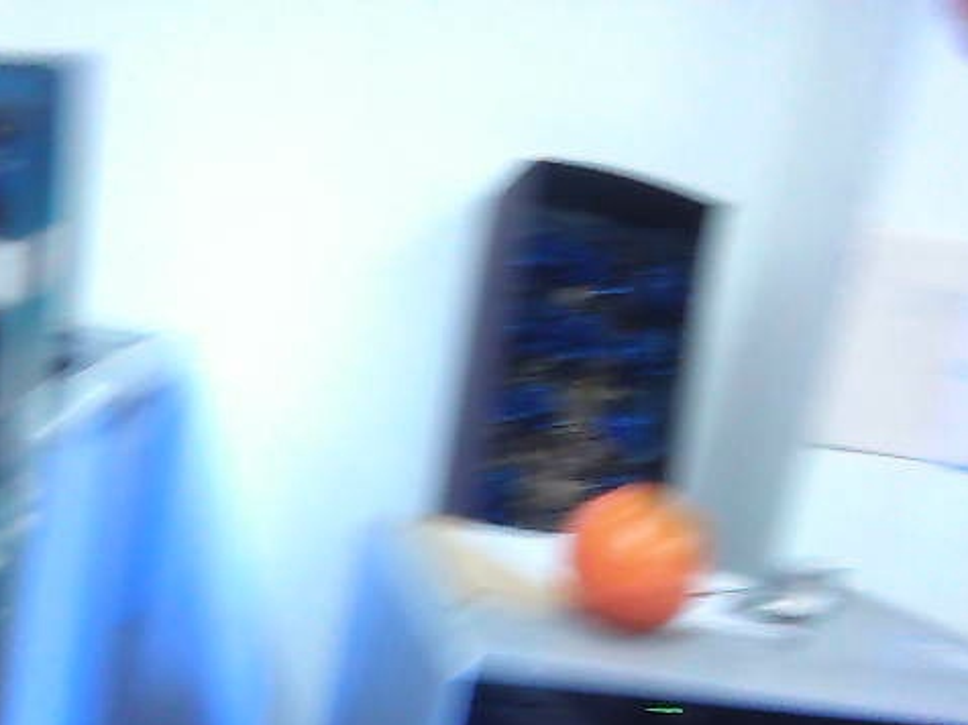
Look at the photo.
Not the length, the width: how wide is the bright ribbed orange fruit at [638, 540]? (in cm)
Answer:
7.4 centimeters
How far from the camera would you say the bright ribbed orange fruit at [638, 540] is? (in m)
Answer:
0.468 meters
